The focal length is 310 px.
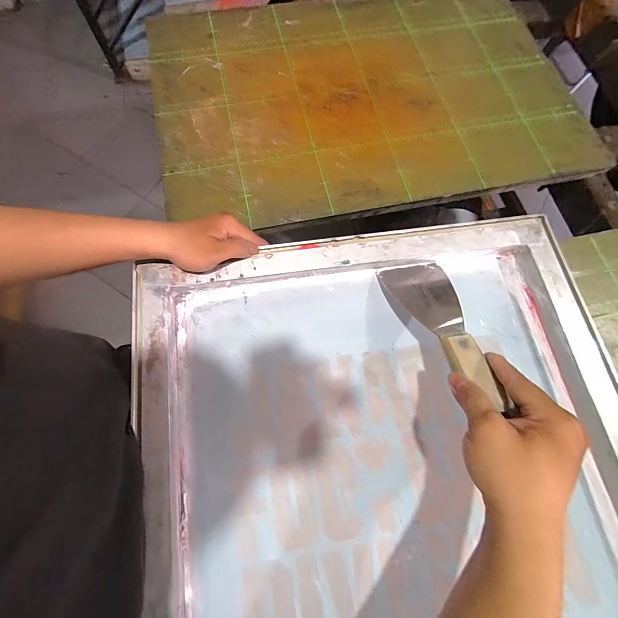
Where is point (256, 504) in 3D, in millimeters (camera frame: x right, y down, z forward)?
(-49, 177, 293)

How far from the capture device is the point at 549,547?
193mm

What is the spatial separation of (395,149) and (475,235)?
0.516ft

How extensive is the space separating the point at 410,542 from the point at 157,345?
0.29 meters

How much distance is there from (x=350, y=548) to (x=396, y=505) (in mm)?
55

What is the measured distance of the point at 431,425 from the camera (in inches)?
12.52

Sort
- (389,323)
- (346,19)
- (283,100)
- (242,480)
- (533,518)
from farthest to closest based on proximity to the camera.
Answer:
(346,19), (283,100), (389,323), (242,480), (533,518)

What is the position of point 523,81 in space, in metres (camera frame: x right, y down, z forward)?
(0.315, -0.339, 0.454)

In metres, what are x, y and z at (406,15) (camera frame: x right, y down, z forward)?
(0.153, -0.468, 0.471)

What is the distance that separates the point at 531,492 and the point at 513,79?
0.54 m

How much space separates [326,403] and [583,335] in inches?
10.77

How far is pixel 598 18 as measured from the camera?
0.47 meters

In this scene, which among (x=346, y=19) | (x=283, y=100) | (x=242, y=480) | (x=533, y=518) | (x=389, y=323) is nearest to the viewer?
(x=533, y=518)

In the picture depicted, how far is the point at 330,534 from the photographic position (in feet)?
0.95

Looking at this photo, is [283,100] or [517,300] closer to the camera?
[517,300]

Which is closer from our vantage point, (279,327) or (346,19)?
(279,327)

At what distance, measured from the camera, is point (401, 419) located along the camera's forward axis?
1.052 ft

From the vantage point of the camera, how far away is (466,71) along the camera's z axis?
0.45m

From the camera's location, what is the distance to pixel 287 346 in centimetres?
32.9

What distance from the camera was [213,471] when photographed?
11.74 inches

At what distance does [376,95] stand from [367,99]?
1.6cm

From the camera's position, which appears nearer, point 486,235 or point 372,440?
point 372,440

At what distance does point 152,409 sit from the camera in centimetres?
28.7
